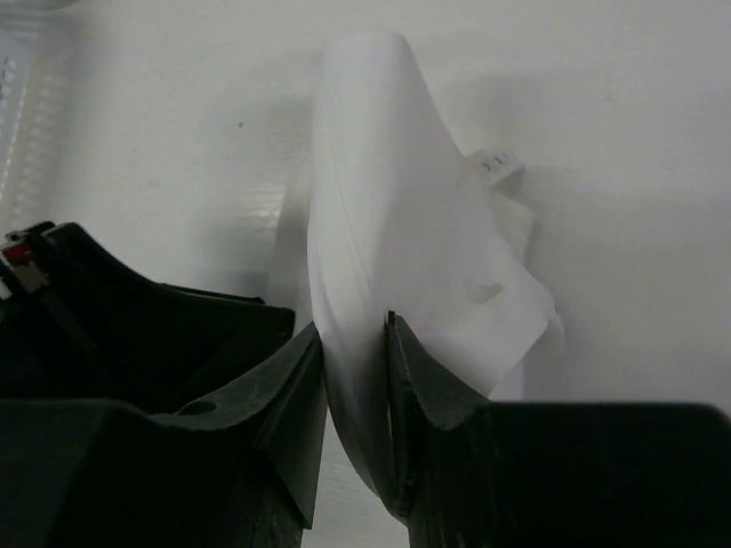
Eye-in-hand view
**What depth would a depth sensor at the camera report for the cloth located at (388, 184)?**
14.8 cm

**does the camera sit more than 34 cm from the surface at (586, 317)**
no

**depth of the surface at (561, 489)**
3.0 cm

**Am I right that the surface at (569, 223) is closer to the camera than the surface at (291, 196), or not?**
yes

**what is distance of the surface at (490, 296) to the camera**
18.7 cm

**How far do you reckon the surface at (634, 312) is from the cloth located at (388, 184)?**
14.1 cm

**camera to the surface at (420, 409) longer than camera to the surface at (634, 312)?**
no

**What distance is there between the surface at (291, 196) and the surface at (561, 489)?**
25.6 cm

